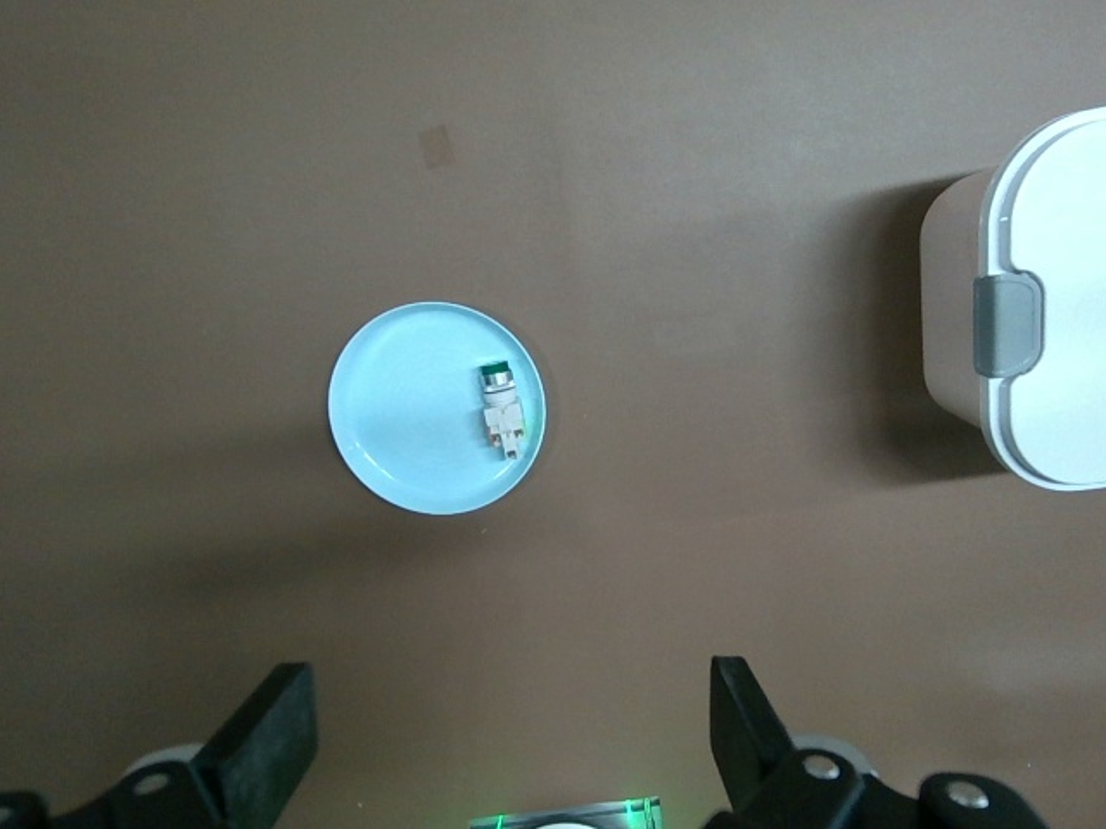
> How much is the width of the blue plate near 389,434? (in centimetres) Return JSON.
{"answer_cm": 18.7}
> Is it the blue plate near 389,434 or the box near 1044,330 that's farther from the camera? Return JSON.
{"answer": "blue plate"}
